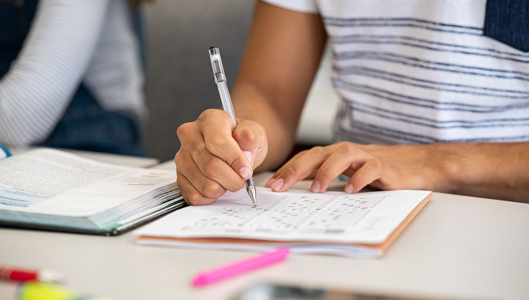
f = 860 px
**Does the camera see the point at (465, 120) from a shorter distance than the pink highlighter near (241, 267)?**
No.

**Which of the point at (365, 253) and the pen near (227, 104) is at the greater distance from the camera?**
pen near (227, 104)

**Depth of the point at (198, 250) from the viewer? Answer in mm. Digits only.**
692

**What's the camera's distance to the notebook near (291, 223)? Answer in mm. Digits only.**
713

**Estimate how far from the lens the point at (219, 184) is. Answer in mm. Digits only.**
779

